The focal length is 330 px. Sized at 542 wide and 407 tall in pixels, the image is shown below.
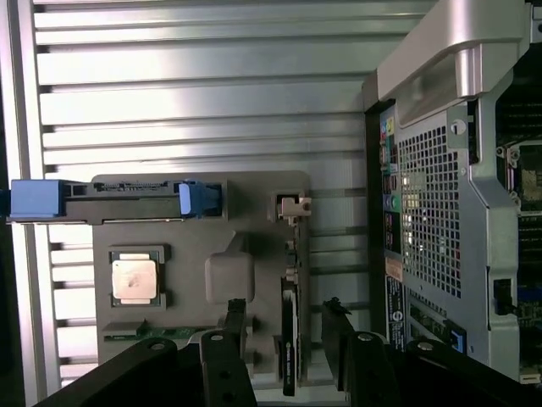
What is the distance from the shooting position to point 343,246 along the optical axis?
1.141ft

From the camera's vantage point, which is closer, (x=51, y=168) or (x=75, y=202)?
(x=75, y=202)

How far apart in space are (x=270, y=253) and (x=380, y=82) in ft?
0.621

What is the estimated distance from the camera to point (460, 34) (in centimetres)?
17.9

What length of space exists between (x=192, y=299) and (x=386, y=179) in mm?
226

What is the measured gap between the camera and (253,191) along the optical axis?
0.338 m

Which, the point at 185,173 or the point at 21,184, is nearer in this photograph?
the point at 21,184

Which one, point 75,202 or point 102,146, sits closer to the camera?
point 75,202

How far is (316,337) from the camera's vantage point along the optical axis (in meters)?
0.350

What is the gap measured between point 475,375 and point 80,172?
1.197 feet

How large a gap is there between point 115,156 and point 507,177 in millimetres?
395

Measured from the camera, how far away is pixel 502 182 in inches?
12.91

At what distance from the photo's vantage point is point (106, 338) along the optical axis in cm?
31.4

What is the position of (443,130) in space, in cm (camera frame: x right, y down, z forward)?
(11.4, -5.1, 21.9)

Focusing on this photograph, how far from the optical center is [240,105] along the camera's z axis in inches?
13.41

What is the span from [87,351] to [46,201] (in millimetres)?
236

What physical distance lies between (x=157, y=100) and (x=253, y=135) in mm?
105

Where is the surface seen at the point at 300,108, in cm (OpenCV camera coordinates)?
(3.1, -10.2, 34.2)

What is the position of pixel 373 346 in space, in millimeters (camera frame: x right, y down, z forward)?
(30, 40, 96)

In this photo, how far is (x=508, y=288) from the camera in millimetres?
181

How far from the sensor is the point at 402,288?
1.090 feet

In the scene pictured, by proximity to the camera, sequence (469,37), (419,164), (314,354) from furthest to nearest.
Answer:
1. (314,354)
2. (419,164)
3. (469,37)

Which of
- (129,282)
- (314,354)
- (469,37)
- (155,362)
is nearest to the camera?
(155,362)
